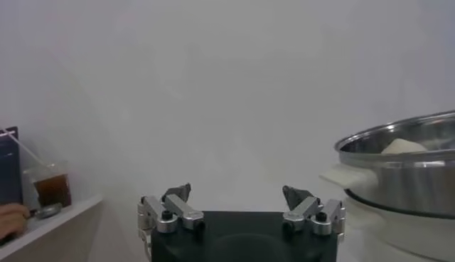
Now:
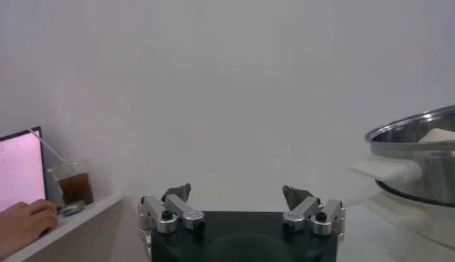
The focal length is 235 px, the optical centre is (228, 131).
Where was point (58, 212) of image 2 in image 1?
[32, 215]
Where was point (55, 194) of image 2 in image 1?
[30, 196]
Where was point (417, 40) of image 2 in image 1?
[388, 54]
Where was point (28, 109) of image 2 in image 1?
[3, 109]
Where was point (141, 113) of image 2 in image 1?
[123, 116]
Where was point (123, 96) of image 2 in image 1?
[104, 98]
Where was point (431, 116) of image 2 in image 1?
[393, 127]
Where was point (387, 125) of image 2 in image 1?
[355, 135]
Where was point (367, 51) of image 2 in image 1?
[343, 63]
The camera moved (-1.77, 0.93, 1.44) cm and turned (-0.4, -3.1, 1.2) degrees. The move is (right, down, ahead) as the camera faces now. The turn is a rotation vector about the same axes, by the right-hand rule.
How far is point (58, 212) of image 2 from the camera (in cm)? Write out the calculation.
Same point in image 1: (32, 215)
Lens distortion: small
Without the rotation = (32, 215) rotated by (0.4, 3.1, -1.2) degrees = (55, 213)
Parallax in x = 55 − 58 = -3 px, too small to triangulate
Depth ≈ 56.7 cm
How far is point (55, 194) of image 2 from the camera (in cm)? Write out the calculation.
Same point in image 1: (30, 196)
Lens distortion: small
Without the rotation = (30, 196) rotated by (0.4, 3.1, -1.2) degrees = (52, 195)
Parallax in x = 52 − 55 = -3 px, too small to triangulate
Depth ≈ 67.4 cm
